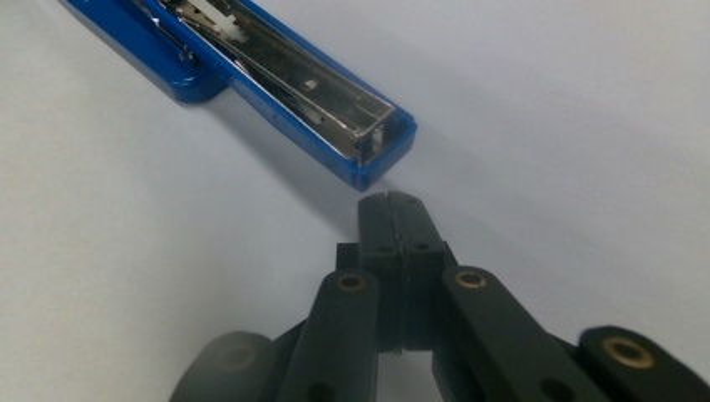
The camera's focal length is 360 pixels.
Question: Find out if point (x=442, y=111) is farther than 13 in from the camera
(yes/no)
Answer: No.

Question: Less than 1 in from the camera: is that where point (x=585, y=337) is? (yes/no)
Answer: No.

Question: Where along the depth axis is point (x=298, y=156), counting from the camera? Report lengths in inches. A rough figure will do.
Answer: 5 in.

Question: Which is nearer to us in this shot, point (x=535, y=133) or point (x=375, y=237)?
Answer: Point (x=375, y=237).

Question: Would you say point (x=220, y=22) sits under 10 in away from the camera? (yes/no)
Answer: Yes.

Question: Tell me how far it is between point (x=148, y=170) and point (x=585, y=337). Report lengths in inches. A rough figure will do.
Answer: 5 in.

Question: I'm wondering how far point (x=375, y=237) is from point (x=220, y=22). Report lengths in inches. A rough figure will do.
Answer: 3 in.

